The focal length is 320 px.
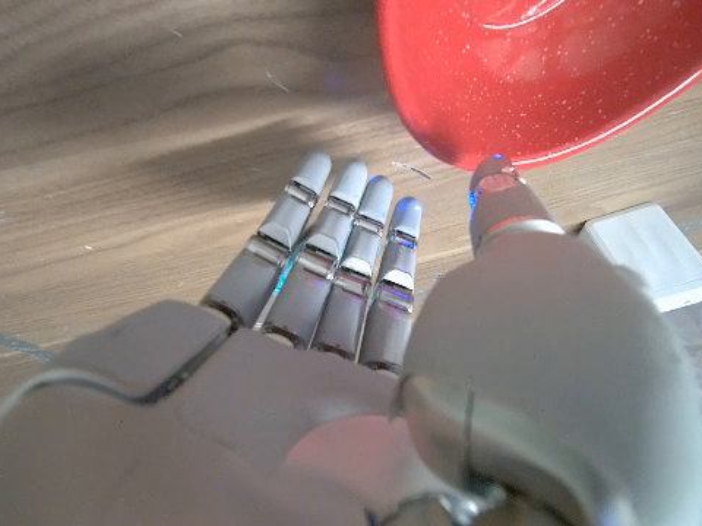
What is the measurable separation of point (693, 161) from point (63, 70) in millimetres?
454

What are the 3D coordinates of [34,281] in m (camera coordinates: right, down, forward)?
(-0.229, 0.013, 0.236)

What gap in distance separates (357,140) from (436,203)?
94 millimetres

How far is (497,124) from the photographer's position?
0.157m

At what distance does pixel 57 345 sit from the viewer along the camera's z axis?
313 mm

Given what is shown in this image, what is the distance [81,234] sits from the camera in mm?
211

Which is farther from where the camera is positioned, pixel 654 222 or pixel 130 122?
pixel 654 222

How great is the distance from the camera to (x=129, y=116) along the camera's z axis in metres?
0.159

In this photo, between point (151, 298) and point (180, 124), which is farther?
point (151, 298)

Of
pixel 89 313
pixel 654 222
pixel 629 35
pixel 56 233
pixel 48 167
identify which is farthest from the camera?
pixel 654 222

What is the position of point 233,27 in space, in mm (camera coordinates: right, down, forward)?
(-49, -91, 140)

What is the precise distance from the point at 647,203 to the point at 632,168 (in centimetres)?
8.0

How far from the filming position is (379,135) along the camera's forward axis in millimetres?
198

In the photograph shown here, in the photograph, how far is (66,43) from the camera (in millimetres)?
132

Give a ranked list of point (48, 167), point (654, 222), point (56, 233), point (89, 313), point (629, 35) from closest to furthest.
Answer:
point (629, 35) < point (48, 167) < point (56, 233) < point (89, 313) < point (654, 222)

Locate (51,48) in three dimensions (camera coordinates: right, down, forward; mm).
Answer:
(-119, -79, 133)

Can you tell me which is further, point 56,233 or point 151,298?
point 151,298

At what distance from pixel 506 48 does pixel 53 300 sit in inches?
13.64

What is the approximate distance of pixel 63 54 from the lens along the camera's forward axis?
135mm

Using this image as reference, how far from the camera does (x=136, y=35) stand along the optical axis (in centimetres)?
13.5

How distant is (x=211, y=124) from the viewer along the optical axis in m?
0.171

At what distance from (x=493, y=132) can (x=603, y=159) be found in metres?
0.174

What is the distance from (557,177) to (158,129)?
28.7 centimetres
